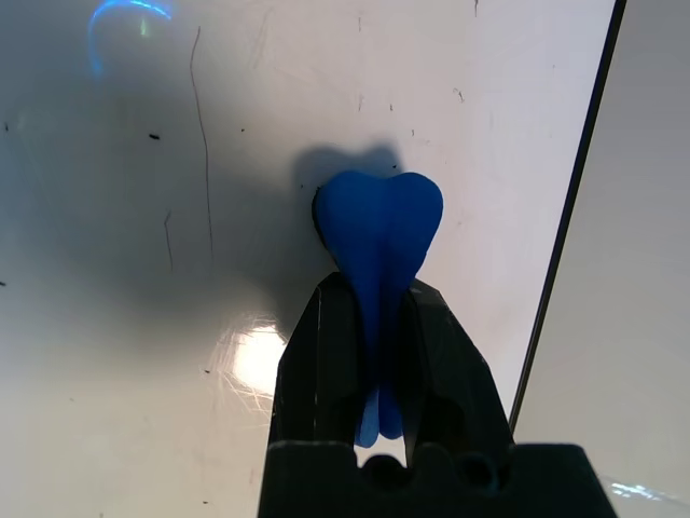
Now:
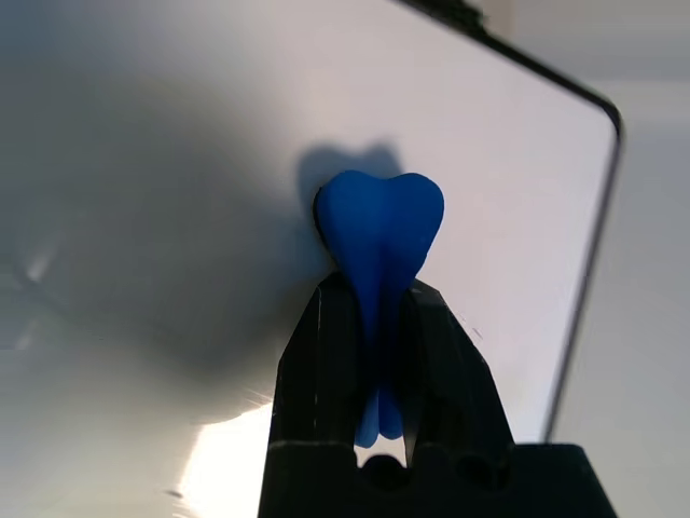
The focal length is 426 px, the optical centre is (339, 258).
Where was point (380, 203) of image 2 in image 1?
moved
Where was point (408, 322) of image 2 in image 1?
on the gripper
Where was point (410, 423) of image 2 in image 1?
on the gripper
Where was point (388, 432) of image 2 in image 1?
on the gripper
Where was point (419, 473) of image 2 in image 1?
on the gripper
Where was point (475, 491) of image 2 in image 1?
on the gripper
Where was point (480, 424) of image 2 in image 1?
on the gripper
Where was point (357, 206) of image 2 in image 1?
moved
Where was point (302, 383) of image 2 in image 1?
on the gripper
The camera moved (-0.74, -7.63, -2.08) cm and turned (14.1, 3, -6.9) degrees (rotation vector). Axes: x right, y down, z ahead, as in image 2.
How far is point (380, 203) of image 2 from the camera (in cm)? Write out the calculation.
Match in image 1: it moved, so can't triangulate
Depth by eye ≈ 11.3 cm
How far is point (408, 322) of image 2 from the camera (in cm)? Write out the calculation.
Match in image 1: it moves with the camera, so can't triangulate
Depth by eye ≈ 9.9 cm
